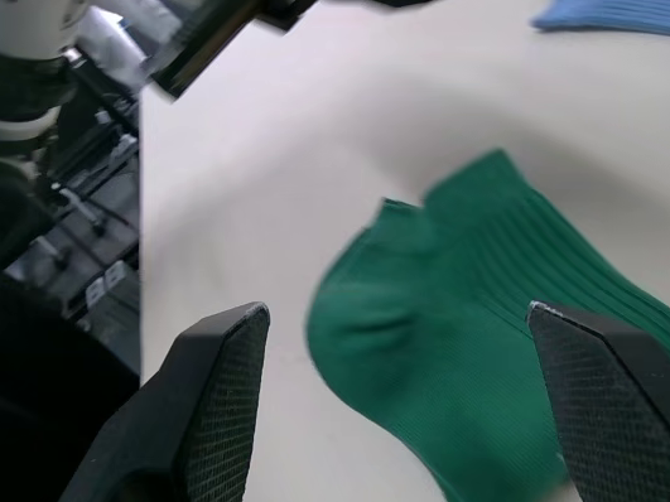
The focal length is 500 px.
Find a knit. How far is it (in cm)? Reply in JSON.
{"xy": [420, 339], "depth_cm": 18.0}
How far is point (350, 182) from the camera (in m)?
0.271
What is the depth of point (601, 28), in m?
0.249
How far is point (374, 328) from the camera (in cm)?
18.8
